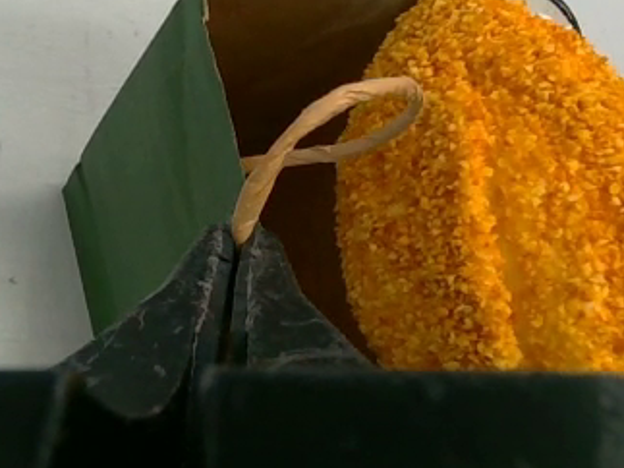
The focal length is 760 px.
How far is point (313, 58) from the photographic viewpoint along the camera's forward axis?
0.959 feet

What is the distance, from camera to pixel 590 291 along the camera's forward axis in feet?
0.63

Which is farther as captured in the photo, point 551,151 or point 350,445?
point 551,151

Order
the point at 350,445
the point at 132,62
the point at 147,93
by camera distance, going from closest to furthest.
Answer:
the point at 350,445 → the point at 147,93 → the point at 132,62

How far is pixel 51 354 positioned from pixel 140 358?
0.37 m

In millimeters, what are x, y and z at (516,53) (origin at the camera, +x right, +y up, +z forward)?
(56, 49, 206)

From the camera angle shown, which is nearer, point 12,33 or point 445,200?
point 445,200

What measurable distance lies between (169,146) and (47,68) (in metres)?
0.24

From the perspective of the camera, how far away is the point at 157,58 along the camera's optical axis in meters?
0.27

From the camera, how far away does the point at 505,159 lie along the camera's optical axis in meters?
0.20

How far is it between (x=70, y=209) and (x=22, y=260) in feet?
0.13

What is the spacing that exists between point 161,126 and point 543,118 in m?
0.14

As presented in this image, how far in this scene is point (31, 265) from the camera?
17.10 inches

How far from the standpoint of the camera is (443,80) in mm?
209

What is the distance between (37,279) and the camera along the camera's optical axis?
17.11 inches

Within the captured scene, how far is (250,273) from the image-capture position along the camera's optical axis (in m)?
0.12

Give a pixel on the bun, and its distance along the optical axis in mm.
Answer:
(555, 254), 194 mm

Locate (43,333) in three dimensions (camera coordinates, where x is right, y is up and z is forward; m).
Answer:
(-0.153, -0.056, 0.430)
